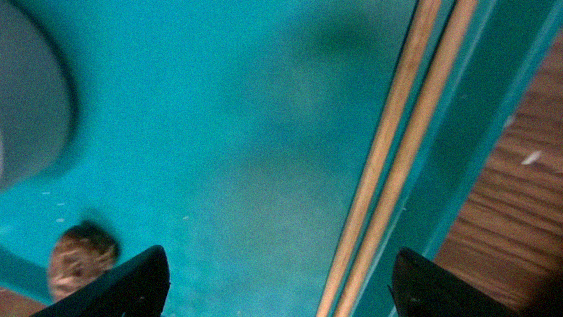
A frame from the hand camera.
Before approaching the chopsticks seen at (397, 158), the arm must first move 52 millimetres right and 18 millimetres up.
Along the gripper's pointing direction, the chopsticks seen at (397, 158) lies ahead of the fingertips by 42 millimetres.
